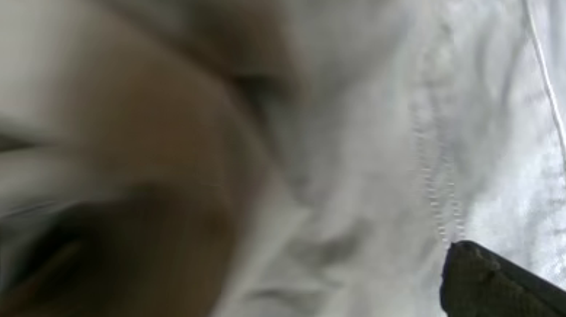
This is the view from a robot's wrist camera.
Input: How far sideways, vertically and forward or back is the grey fabric at (339, 23) from the tool tip (cm)? Just the number. Positive means left and up and forward.
Output: [-3.9, 2.3, 8.0]
